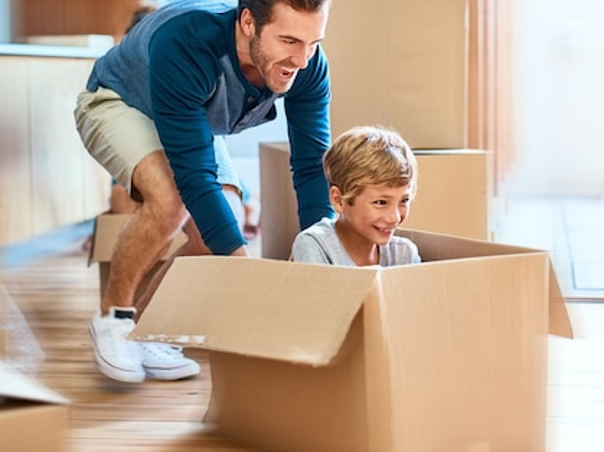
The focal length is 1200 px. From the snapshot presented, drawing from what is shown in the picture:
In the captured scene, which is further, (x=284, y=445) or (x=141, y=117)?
(x=141, y=117)

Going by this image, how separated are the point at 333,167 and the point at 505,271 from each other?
1.37 ft

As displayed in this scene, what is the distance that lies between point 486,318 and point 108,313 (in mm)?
1012

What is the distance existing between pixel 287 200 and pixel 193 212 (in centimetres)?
59

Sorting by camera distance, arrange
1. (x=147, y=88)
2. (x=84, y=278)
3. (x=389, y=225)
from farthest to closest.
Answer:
(x=84, y=278) → (x=147, y=88) → (x=389, y=225)

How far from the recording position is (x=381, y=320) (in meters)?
1.67

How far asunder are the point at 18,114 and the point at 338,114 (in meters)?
1.86

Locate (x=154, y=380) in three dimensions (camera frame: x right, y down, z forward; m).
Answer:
(-0.30, 0.32, 2.49)

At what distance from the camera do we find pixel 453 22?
2792mm

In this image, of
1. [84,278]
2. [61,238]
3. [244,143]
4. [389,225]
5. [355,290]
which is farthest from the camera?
[244,143]

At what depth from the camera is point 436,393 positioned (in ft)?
5.66

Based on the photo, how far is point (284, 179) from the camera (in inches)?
108

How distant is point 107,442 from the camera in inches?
80.4

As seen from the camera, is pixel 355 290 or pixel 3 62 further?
pixel 3 62

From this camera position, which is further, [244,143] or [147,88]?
[244,143]

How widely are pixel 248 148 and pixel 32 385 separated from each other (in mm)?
4901

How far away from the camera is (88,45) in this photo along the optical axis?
16.0ft

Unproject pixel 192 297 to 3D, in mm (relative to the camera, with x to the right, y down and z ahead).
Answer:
(-169, 110, 1875)

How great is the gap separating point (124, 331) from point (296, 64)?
0.70 metres

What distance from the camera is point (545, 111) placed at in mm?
6901

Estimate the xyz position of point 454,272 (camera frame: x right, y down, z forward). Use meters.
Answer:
(0.22, 0.07, 1.75)

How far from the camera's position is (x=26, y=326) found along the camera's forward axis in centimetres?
312

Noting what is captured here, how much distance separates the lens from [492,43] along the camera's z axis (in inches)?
162
